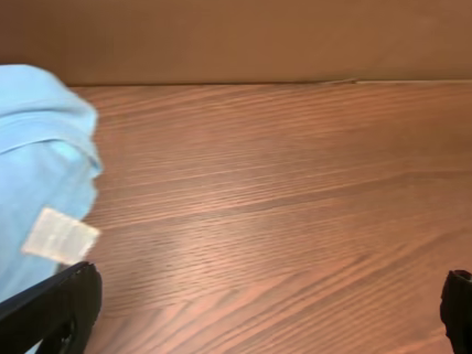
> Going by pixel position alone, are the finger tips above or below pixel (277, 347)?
above
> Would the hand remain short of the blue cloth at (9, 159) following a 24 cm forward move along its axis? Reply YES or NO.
NO
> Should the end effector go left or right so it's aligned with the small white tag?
left
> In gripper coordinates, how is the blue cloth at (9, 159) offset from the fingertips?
15.6 cm to the left, 2.2 cm down, 11.7 cm forward
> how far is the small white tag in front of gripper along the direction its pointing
10.3 cm
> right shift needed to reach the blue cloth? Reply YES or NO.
NO
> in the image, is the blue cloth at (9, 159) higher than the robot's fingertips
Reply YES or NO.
YES
